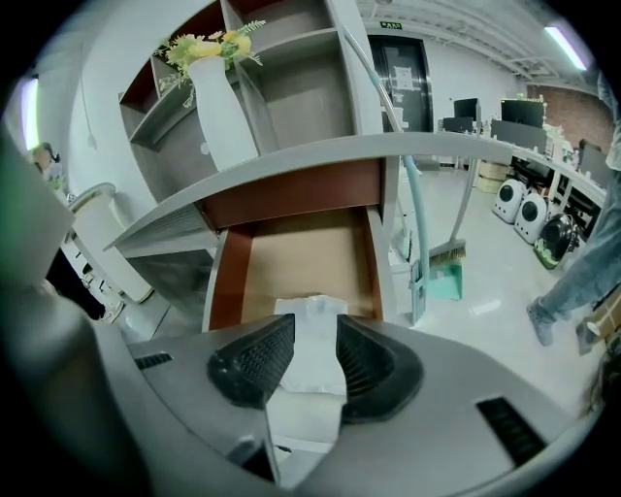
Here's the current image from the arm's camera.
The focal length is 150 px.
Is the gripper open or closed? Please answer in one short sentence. The gripper is partly open, with its jaws apart.
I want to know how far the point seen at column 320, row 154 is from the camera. About 0.071 m.
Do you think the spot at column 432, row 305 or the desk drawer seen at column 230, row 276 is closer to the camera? Should be the desk drawer seen at column 230, row 276.
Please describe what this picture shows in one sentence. A wide-angle view from a gripper shows an open drawer in a piece of grey furniture, with a white item between the jaws, a white vase of yellow flowers nearby, and an office area in the background.
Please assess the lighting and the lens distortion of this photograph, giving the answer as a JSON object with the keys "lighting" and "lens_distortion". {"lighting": "bright indoor lighting", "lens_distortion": "strong fisheye curvature with dark corners"}
